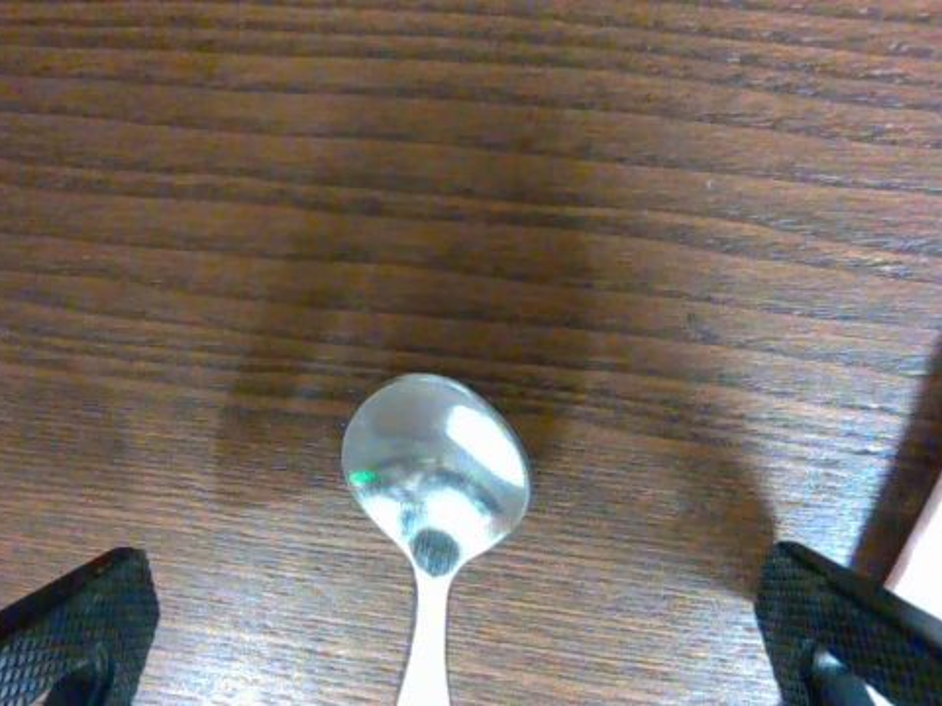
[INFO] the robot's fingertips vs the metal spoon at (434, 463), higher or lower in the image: Lower.
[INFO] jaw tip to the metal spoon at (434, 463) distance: 0.018 metres.
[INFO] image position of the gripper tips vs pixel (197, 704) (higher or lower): Higher.
